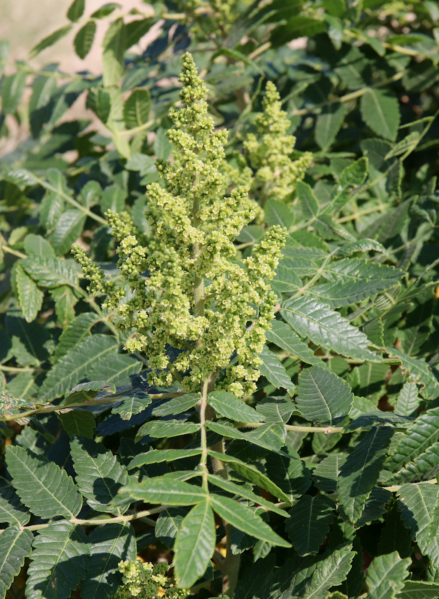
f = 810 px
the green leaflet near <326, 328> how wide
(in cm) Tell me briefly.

Just about 1.8 centimeters.

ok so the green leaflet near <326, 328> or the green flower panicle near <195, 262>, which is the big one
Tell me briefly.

It'd be the green flower panicle.

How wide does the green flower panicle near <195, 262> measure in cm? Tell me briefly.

Maybe 9.4 centimeters.

